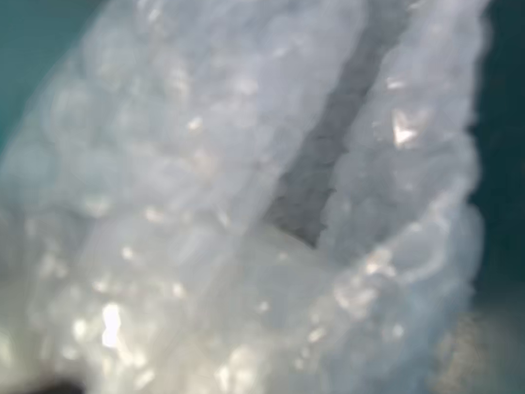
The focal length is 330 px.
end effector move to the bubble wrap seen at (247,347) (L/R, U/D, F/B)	Left 0 inches, up 1 inch, back 1 inch.
